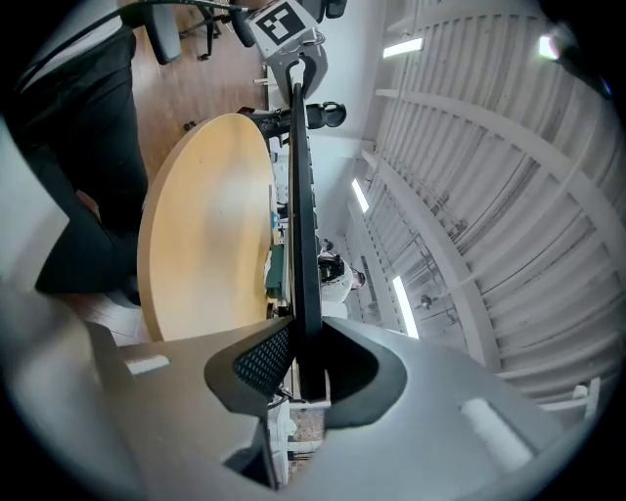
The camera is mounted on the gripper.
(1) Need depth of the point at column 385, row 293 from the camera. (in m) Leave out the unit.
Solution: 2.981
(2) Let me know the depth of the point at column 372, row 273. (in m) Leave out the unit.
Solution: 3.414
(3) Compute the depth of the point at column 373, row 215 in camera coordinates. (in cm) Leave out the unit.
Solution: 359.7
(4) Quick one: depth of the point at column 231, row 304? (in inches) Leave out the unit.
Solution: 11.4
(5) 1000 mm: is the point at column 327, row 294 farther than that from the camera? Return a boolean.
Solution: true
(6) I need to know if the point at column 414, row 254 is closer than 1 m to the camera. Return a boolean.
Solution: false
